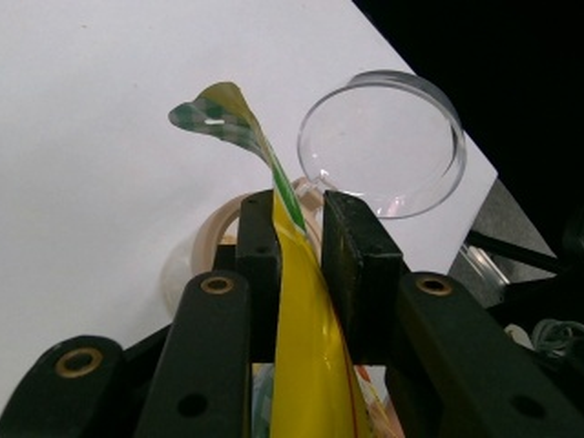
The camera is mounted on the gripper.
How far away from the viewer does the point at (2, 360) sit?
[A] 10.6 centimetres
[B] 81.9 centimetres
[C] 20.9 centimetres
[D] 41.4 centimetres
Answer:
[C] 20.9 centimetres
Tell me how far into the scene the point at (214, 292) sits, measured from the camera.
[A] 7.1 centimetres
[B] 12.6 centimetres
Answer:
[A] 7.1 centimetres
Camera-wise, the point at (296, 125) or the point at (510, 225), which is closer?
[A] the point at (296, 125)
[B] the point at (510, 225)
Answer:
[A] the point at (296, 125)
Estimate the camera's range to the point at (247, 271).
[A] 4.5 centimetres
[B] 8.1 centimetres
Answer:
[B] 8.1 centimetres
